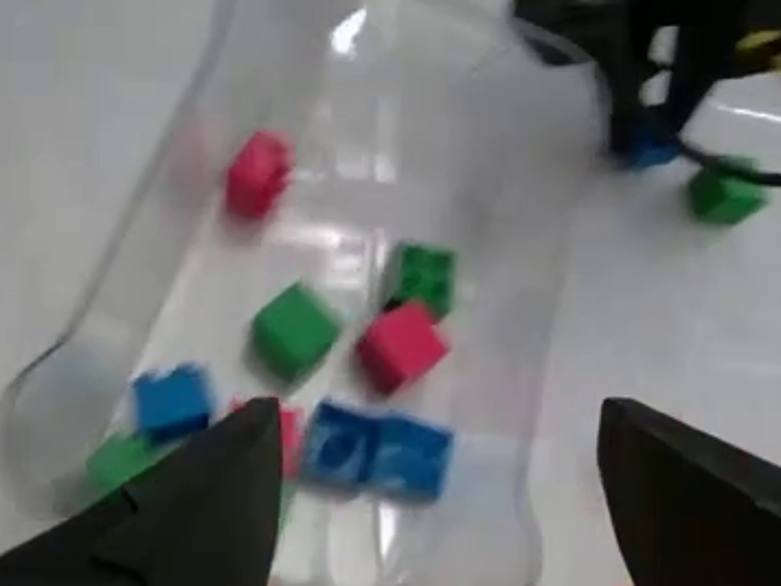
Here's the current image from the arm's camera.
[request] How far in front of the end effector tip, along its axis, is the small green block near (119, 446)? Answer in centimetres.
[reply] 14.5 cm along the approach axis.
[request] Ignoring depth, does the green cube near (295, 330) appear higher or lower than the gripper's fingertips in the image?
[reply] The green cube near (295, 330) is higher in the image.
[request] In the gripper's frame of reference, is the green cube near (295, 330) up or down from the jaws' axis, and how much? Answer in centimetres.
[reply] For the arm to point straight at the green cube near (295, 330), its up/down shift in the gripper's frame is 6.0 cm down.
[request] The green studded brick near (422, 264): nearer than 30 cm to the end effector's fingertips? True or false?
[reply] True.
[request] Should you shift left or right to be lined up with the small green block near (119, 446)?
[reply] Going by the photo, left.
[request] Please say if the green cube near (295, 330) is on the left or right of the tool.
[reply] Left, judging by the image.
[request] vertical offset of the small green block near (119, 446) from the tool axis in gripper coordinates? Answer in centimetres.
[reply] In gripper coordinates, the vertical correction needed to align with the small green block near (119, 446) is 8.8 cm down.
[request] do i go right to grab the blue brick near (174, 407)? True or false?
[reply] False.
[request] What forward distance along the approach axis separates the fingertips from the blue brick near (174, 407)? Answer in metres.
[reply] Still 0.159 m.
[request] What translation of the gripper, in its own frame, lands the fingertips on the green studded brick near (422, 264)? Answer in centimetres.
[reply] It's 1.6 cm to the right, 4.4 cm down and 24.7 cm forward in the gripper's frame.
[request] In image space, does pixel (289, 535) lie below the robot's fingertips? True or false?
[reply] True.
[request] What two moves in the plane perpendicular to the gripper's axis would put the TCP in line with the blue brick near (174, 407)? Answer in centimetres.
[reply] To center the blue brick near (174, 407) on the tool axis, the gripper moves 8.9 cm to the left and 7.8 cm down.
